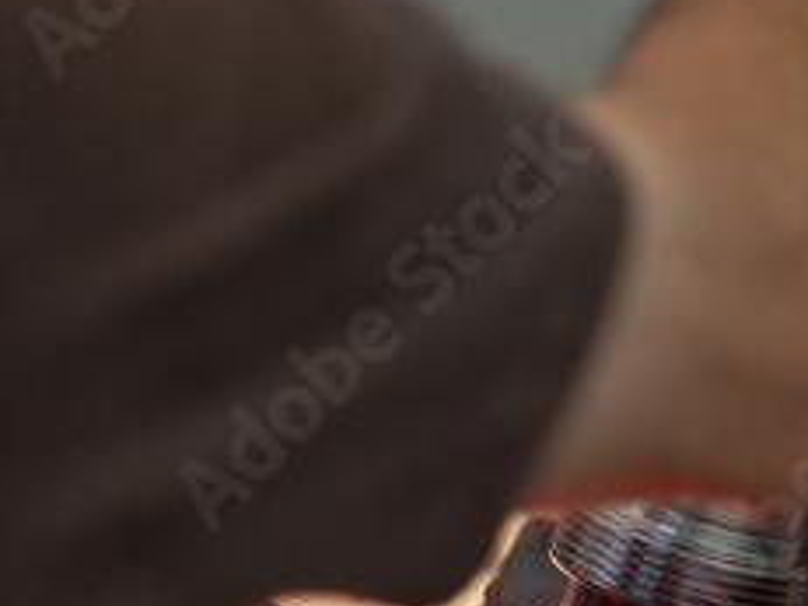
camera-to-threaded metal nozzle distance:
92.3 centimeters
